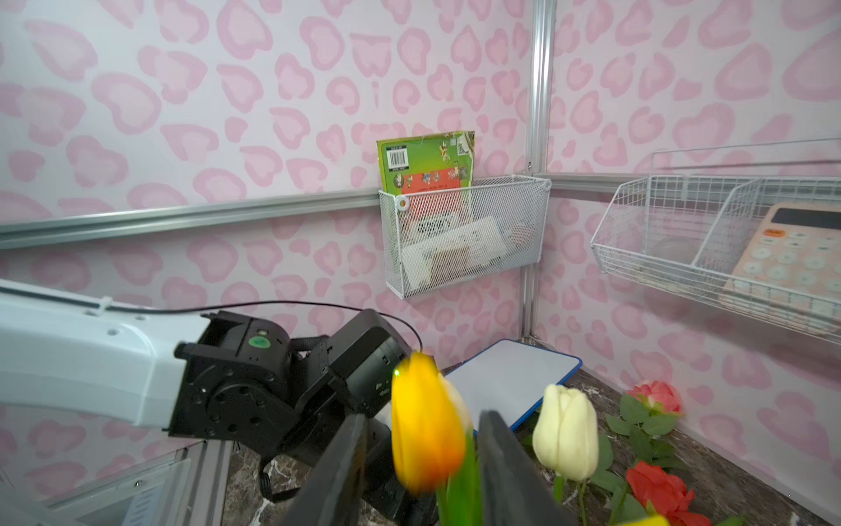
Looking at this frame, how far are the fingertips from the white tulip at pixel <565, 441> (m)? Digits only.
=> 0.115
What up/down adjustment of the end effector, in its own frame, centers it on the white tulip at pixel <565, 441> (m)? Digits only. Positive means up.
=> -0.068
